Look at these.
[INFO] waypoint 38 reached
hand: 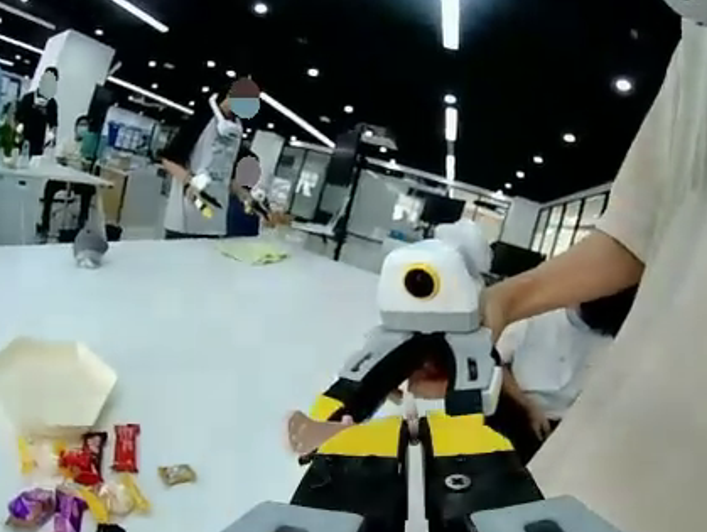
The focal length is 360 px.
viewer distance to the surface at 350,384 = 0.23 m
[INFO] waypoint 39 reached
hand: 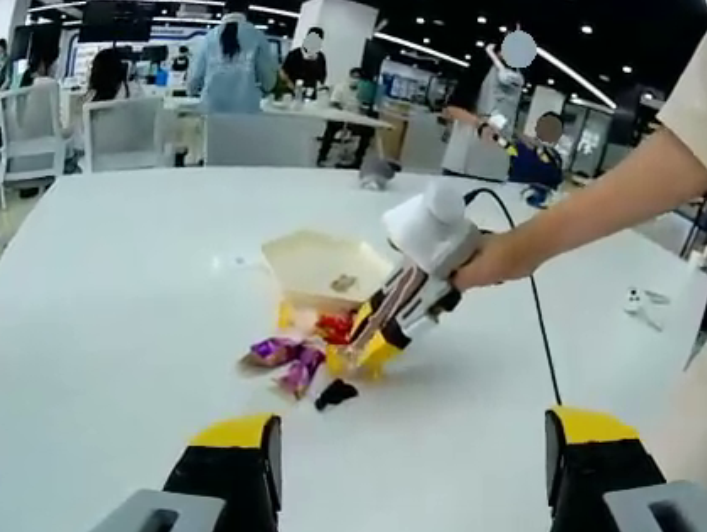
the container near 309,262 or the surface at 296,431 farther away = the container near 309,262
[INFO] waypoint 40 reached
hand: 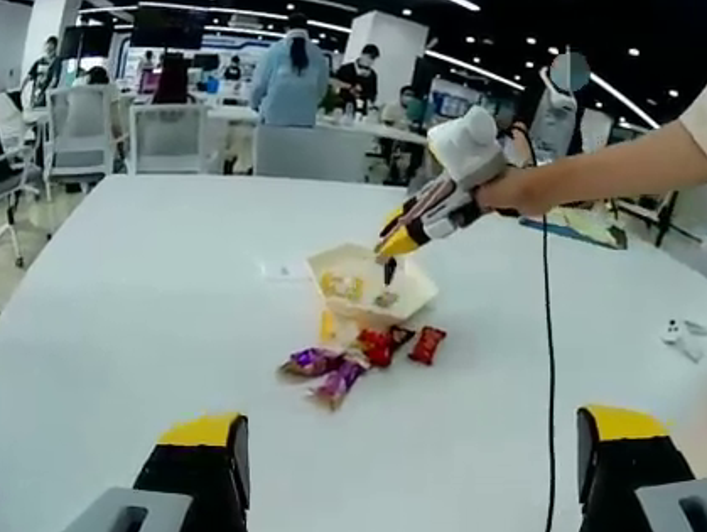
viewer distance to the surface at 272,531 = 0.23 m
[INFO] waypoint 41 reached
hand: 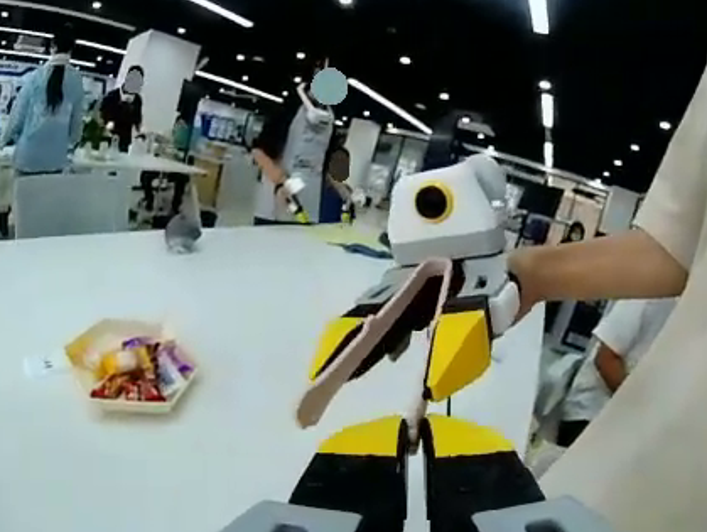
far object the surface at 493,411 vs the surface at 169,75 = the surface at 169,75
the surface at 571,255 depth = 0.28 m
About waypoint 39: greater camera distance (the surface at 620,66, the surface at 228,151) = the surface at 620,66
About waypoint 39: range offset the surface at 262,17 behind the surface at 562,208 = 4.81 m
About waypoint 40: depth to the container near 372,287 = 0.59 m
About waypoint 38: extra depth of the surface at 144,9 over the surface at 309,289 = 1.43 m
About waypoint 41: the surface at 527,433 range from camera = 0.51 m
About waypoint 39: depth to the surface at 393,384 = 0.40 m
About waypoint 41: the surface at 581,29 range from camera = 2.14 m
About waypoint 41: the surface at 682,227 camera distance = 0.23 m
